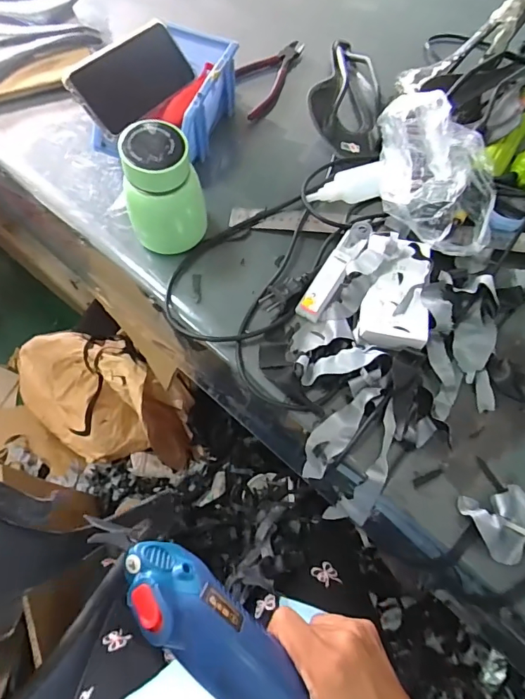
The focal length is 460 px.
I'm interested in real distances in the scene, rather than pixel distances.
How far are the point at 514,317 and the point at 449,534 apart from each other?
242 millimetres

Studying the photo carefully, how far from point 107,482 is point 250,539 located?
0.698 meters

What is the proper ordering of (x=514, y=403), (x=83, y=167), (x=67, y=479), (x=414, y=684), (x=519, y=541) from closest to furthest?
(x=519, y=541), (x=514, y=403), (x=83, y=167), (x=414, y=684), (x=67, y=479)

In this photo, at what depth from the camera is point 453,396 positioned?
45.4 cm

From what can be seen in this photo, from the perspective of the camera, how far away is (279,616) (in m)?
0.289

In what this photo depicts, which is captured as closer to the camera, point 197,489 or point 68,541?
point 68,541

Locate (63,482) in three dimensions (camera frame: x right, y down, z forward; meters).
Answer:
(-0.525, 0.352, 1.203)

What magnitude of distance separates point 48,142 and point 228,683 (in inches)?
24.07

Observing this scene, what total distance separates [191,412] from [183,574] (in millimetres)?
795

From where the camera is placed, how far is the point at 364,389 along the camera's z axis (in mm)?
445

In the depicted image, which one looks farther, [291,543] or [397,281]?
[291,543]

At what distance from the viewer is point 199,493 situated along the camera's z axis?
1.043m

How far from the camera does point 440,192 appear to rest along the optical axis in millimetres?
479

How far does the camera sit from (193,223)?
51.7 centimetres

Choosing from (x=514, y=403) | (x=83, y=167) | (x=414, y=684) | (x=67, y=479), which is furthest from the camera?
(x=67, y=479)

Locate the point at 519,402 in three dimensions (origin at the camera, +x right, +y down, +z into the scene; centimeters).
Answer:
(25.3, 5.2, 44.9)

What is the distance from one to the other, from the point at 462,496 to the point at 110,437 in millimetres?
899

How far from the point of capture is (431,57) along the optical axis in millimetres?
682

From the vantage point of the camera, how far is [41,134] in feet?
1.911

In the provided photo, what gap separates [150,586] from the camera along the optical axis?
25.0cm

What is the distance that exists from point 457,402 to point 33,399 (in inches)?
42.85

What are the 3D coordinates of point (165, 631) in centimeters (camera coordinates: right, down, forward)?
(-5.1, 15.0, 24.1)

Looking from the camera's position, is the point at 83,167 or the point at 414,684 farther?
the point at 414,684
